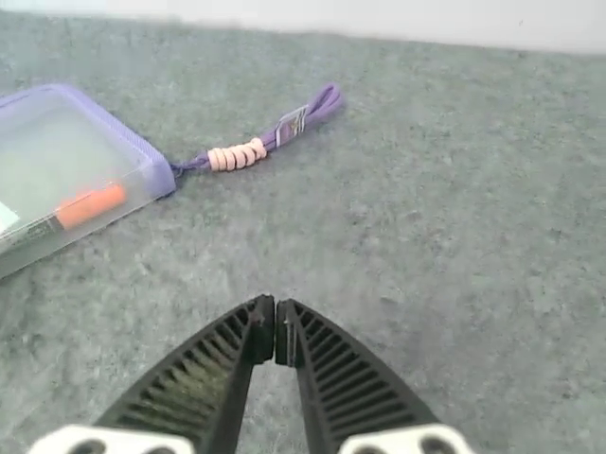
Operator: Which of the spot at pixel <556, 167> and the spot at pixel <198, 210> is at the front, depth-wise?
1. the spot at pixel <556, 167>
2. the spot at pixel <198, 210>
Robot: 2. the spot at pixel <198, 210>
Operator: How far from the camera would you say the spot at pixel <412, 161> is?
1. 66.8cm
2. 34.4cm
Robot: 2. 34.4cm
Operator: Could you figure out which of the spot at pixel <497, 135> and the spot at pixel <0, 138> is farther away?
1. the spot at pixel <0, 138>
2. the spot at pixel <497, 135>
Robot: 2. the spot at pixel <497, 135>
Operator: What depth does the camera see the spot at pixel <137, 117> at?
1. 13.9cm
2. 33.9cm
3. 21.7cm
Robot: 2. 33.9cm
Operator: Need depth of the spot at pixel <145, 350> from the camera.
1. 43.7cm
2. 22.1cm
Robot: 2. 22.1cm
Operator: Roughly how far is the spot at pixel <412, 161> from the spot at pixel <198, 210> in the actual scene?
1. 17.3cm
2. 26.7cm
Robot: 1. 17.3cm
